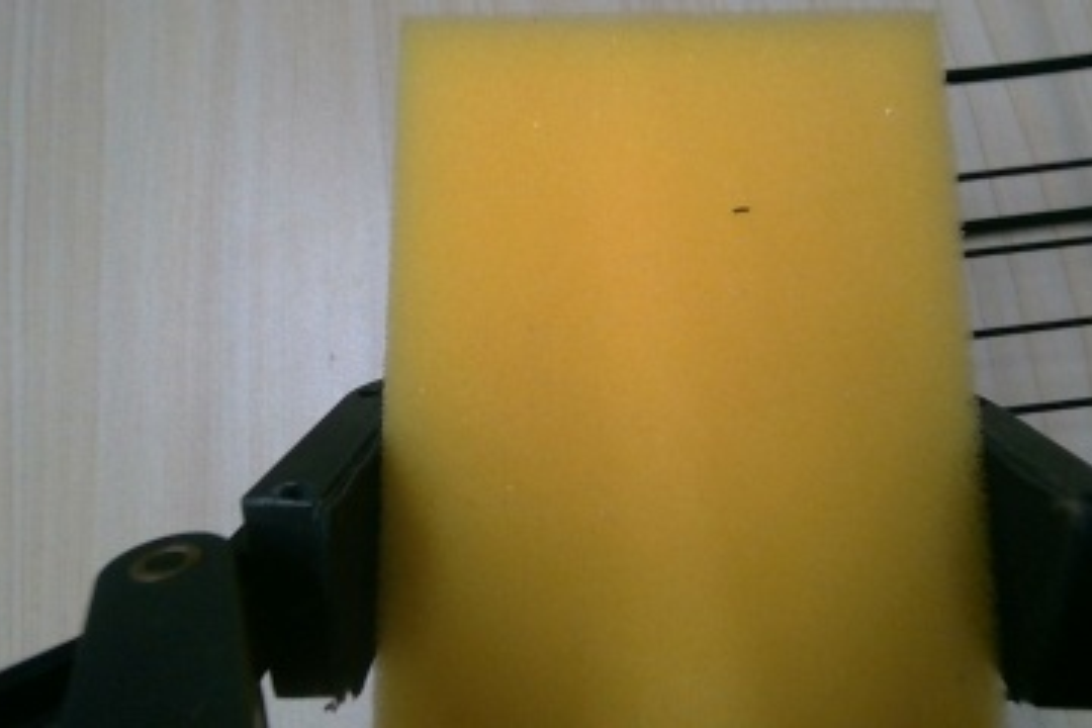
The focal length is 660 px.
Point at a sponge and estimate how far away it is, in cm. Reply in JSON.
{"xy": [680, 377], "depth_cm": 7.5}
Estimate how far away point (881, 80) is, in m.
0.074
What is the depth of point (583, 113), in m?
0.077
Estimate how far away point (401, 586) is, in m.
0.073
